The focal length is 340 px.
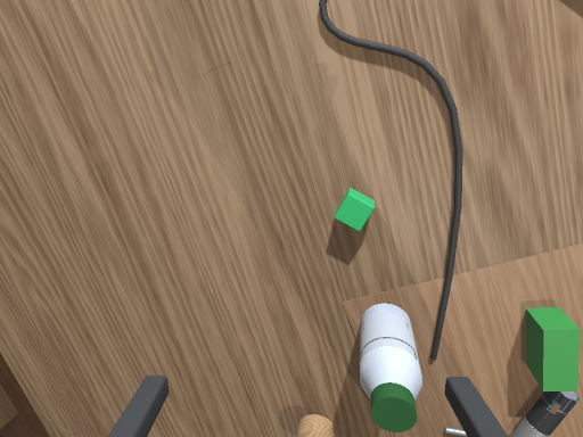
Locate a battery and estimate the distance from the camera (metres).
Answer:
[547,414], 0.299 metres

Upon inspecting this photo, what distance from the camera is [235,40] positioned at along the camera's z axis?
0.277 m

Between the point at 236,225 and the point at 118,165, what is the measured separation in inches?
5.12

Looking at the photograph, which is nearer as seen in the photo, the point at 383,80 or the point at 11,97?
the point at 383,80

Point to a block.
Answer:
[354,209]

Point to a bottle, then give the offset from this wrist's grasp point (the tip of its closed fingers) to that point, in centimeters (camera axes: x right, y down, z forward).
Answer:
(389, 367), offset (6.7, 5.5, 14.0)

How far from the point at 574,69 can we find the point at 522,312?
0.193 m

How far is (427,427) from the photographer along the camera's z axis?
35.2 centimetres

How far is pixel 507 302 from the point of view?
29.5cm

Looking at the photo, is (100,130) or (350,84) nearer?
(350,84)

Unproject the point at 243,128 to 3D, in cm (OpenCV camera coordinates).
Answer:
(-4.2, -7.9, 29.8)

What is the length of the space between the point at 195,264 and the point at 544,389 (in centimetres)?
32.8

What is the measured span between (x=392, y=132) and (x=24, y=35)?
13.49 inches

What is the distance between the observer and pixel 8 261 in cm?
40.4

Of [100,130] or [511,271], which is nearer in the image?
[511,271]

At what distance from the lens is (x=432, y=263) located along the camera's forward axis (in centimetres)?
30.0

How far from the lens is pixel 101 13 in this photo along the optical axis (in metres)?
0.293

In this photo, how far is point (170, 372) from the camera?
40.5 centimetres

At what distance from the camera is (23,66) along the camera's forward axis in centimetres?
32.3

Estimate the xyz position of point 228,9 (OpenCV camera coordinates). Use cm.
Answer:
(-5.0, -16.6, 27.2)
